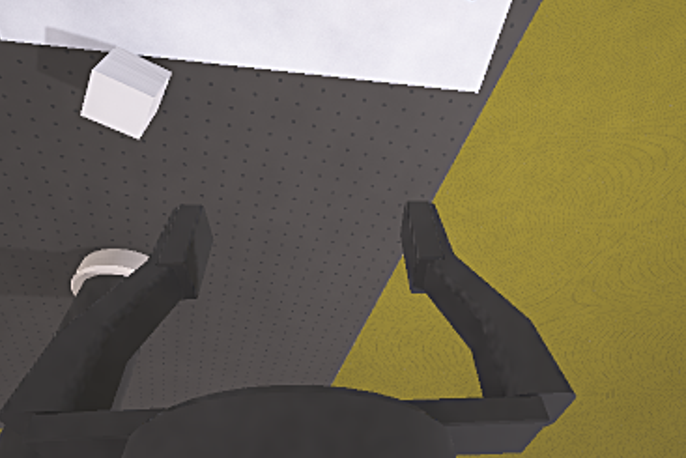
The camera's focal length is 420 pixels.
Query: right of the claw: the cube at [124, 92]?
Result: No.
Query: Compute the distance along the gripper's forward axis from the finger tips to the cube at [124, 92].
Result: 4.8 inches.
